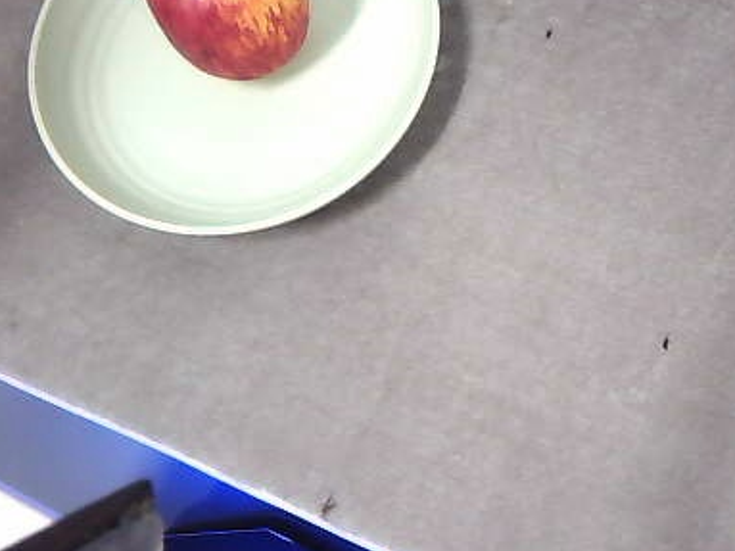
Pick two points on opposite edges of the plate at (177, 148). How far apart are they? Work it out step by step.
True span: about 19.5 cm
Opposite edges: (29, 57), (434, 57)
Apparent span = 434 - 29 = 405 px
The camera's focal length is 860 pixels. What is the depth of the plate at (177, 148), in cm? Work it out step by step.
Depth = focal length * true span / apparent span = 860 * 19.5 / 405 = 41.4 cm
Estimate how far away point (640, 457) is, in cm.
36.7
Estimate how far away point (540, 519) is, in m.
0.364
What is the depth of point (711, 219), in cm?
39.3
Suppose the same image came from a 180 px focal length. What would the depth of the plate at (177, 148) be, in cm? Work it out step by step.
Depth = focal length * true span / apparent span = 180 * 19.5 / 405 = 8.7 cm
